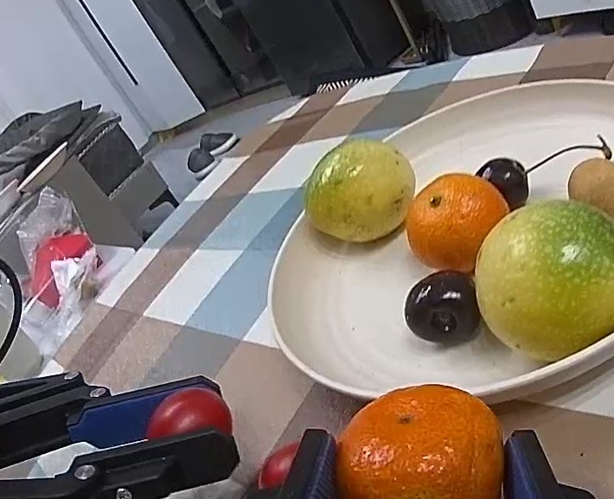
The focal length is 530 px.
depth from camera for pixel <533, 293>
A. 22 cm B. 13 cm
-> B
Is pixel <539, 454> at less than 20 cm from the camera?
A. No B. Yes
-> B
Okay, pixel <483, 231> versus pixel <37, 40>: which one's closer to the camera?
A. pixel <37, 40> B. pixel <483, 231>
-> B
